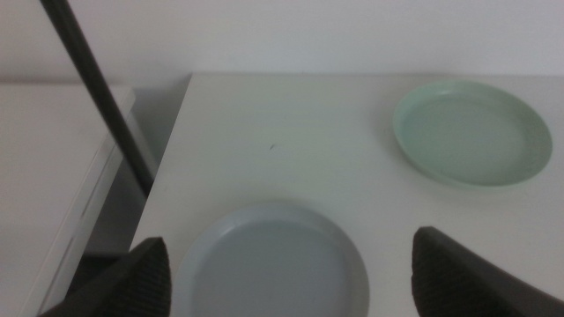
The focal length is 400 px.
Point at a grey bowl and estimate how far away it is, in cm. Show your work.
Location: (274, 259)
Edges: (183, 260), (360, 260)
Apparent size = 360 − 183 = 177 px
Actual size ≈ 18.4 cm
Distance = focal length × actual size / apparent size = 400 × 18.4 / 177 = 41.6 cm
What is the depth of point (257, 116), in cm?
57.8
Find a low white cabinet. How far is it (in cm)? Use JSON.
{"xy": [53, 176], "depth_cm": 51.4}
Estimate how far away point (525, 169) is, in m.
0.488
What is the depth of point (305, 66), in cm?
63.0
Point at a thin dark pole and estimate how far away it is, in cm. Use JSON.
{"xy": [97, 97], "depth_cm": 41.1}
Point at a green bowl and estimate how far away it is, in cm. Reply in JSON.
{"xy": [472, 132], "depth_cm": 53.5}
